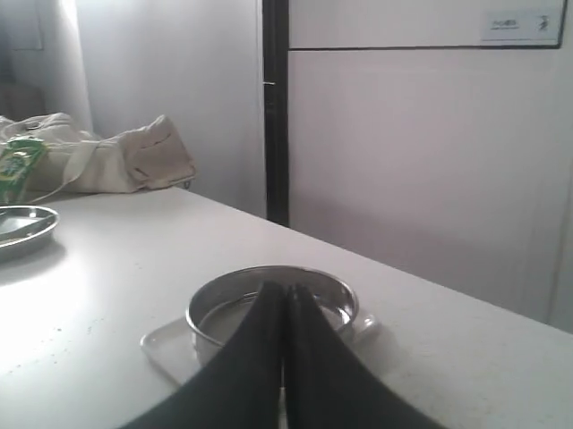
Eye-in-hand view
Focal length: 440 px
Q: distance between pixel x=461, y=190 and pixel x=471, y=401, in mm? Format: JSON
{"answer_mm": 742}
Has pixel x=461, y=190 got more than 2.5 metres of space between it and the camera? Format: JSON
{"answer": false}
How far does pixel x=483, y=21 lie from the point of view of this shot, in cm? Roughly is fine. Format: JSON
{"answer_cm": 102}
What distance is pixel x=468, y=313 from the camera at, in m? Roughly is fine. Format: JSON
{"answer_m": 0.64}
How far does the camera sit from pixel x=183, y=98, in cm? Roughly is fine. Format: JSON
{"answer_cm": 188}
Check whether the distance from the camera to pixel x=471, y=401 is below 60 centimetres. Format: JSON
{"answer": true}
